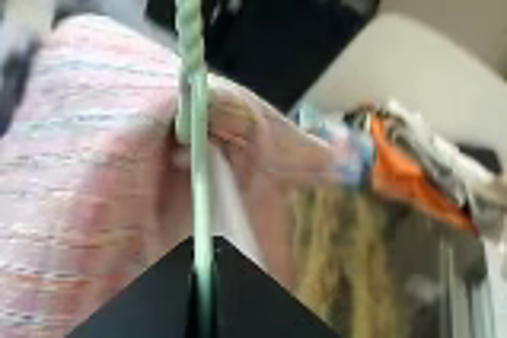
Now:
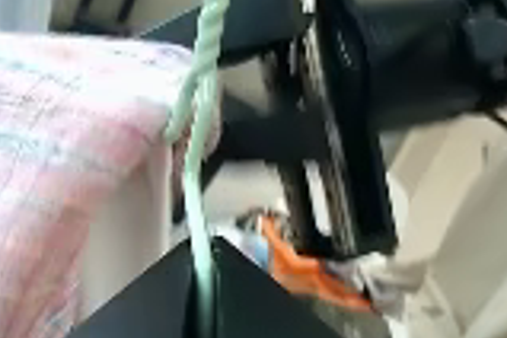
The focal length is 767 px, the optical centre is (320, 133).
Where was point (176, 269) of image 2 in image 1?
on the gripper
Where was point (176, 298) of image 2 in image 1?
on the gripper
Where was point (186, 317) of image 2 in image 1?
on the gripper
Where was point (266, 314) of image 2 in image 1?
on the gripper
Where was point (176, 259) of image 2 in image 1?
on the gripper
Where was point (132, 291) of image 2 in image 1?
on the gripper
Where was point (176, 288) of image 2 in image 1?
on the gripper
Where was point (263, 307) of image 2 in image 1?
on the gripper
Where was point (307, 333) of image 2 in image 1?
on the gripper
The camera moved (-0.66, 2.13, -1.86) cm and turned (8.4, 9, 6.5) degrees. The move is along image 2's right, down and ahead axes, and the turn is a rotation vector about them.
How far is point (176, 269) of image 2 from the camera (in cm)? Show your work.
In image 1: it moves with the camera, so can't triangulate
Estimated depth ≈ 13.7 cm
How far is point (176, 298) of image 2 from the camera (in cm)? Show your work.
In image 1: it moves with the camera, so can't triangulate
Estimated depth ≈ 12.6 cm
